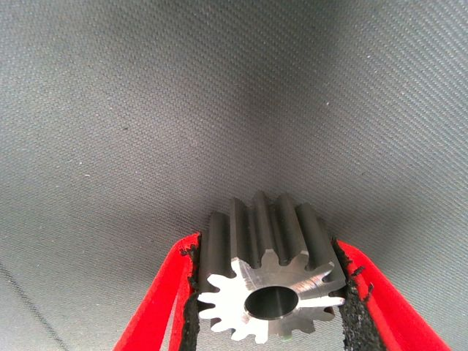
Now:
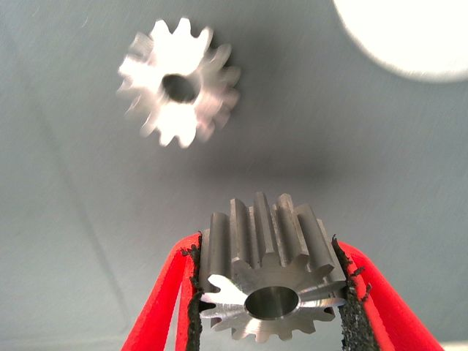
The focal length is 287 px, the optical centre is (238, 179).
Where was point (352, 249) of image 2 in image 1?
on the gripper
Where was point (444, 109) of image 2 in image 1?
out of view
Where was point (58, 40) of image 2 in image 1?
out of view
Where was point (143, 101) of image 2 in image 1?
out of view
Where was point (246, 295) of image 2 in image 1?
moved
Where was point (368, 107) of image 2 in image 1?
out of view
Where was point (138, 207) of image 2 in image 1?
[87, 200]
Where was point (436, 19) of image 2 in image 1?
out of view
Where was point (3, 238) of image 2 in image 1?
out of view
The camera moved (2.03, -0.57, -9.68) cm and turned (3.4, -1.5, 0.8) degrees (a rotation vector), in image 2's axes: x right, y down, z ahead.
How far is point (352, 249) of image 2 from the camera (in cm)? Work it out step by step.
Same point in image 1: it moves with the camera, so can't triangulate
Depth by eye ≈ 8.5 cm
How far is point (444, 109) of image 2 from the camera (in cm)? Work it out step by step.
Same point in image 1: out of view, so can't triangulate
Depth by eye ≈ 16.0 cm
